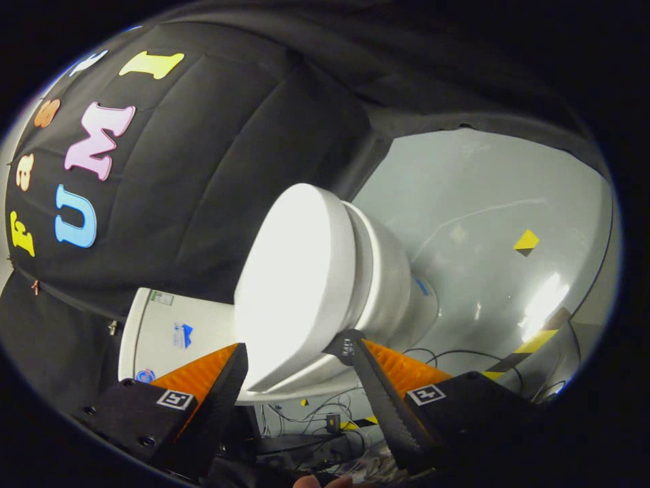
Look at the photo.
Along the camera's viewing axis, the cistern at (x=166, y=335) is 37cm out.
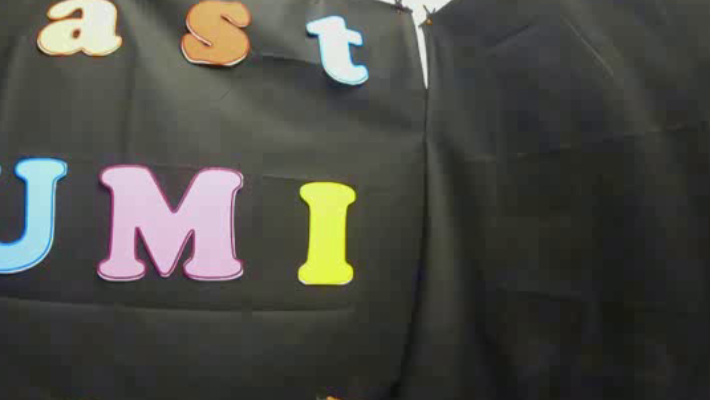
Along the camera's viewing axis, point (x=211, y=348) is 94cm out.
